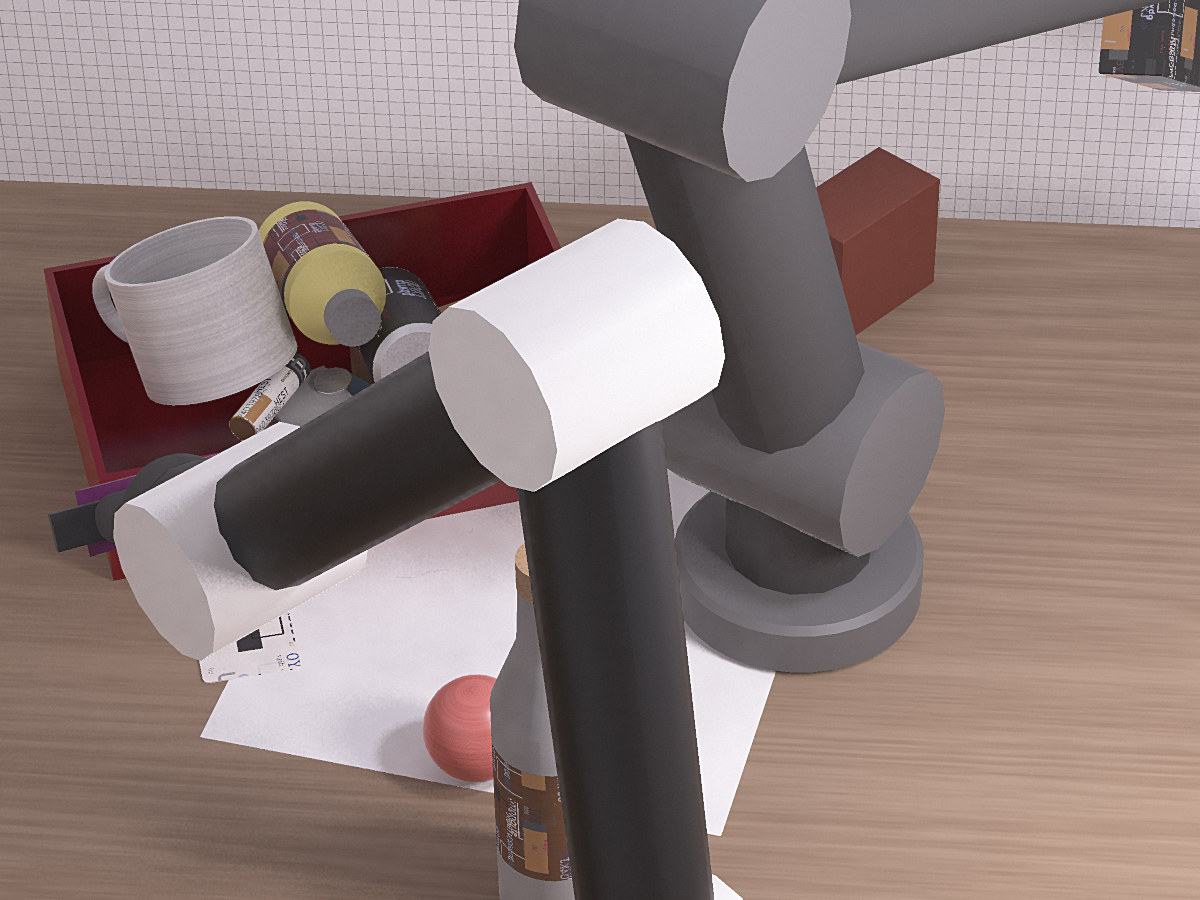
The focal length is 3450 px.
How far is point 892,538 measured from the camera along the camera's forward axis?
1918mm

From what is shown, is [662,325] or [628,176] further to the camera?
[628,176]

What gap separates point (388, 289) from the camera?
203.7 cm

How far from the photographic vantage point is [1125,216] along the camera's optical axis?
7.960ft

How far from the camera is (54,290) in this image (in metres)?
2.034

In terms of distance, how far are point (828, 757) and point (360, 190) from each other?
77.7cm

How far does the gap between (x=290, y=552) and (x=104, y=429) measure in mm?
601

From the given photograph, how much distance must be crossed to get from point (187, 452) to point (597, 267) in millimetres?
764

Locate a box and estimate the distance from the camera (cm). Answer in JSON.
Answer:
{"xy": [881, 232], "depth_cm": 207.7}

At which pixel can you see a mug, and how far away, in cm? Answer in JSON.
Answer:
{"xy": [197, 310], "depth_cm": 194.3}

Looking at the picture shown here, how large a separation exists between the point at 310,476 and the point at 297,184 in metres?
1.058

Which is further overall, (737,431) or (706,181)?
(737,431)

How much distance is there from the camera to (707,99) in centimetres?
152.3

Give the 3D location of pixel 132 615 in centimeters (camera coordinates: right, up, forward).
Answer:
(-26.2, -9.3, 193.1)

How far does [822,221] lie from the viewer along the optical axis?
1697 millimetres

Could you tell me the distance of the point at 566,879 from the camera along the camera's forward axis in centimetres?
172.2

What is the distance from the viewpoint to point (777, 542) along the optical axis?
1.864m

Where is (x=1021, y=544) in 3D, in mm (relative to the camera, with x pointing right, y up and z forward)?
(240, -54, 1966)
